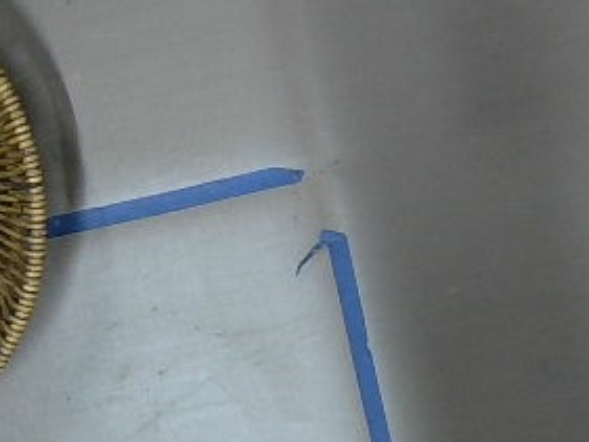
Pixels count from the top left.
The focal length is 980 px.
Operator: camera to the point at (x=298, y=76) distance pls
Use centimeters. Answer in a sentence.
Robot: That's 46.2 cm.
Operator: The point at (x=237, y=422) and the point at (x=290, y=91): distance (centimeters)? Tell me briefly.
Robot: Looks like 16.6 cm.
Operator: I need to know if the point at (x=17, y=290) is closer than 90 cm to the camera.
Robot: Yes
